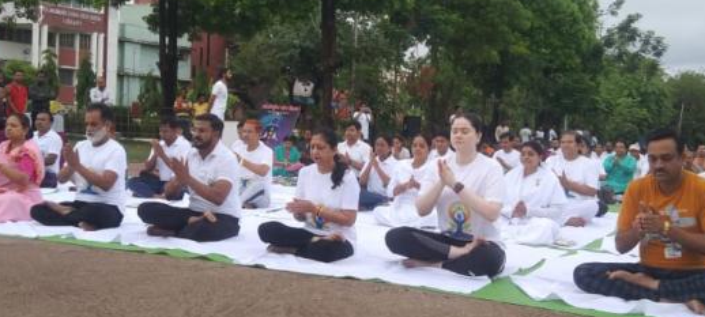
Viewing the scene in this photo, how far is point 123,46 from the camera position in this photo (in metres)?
46.9

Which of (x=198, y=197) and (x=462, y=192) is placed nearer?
(x=462, y=192)

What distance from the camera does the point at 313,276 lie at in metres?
6.22

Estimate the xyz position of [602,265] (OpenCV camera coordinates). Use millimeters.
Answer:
(1637, 704, 5808)

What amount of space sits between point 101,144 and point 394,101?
62.7 feet

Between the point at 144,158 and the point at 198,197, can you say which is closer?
the point at 198,197

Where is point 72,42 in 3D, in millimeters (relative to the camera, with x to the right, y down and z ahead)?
(-14287, -5912, 45065)

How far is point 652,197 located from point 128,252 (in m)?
3.93

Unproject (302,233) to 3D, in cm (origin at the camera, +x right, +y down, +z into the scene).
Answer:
(-37, 56, 667)

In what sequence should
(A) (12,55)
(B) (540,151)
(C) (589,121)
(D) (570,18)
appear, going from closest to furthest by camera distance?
(B) (540,151), (D) (570,18), (C) (589,121), (A) (12,55)

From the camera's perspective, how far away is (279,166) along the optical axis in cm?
1675

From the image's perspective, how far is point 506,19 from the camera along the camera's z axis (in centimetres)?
2040

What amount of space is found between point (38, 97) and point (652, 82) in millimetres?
39995

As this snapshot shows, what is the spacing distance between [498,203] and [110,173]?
11.2 ft

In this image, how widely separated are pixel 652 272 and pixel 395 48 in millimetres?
18184

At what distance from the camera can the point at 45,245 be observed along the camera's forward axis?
710cm

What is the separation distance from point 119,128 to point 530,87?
42.6 feet

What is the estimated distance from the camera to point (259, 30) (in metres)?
19.4

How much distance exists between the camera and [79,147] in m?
7.79

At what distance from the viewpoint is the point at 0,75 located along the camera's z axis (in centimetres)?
1402

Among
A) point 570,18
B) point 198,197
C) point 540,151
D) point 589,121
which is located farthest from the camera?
point 589,121

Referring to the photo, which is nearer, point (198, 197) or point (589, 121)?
point (198, 197)

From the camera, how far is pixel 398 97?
2699 cm
